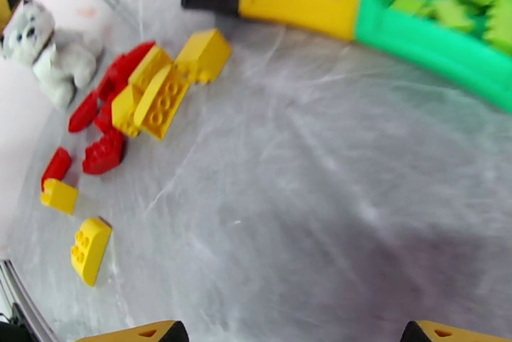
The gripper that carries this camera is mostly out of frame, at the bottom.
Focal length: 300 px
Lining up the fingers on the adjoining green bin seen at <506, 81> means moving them 11.5 cm right and 8.2 cm up.
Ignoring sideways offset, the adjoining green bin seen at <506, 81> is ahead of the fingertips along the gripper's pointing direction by 7.7 cm.
